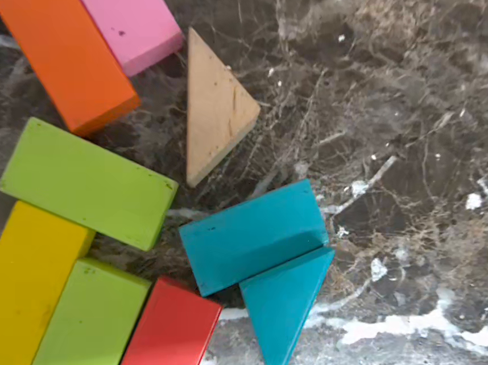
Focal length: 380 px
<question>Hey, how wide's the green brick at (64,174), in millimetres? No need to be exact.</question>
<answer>29</answer>
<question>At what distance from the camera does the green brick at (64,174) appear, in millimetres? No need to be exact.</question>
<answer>151</answer>
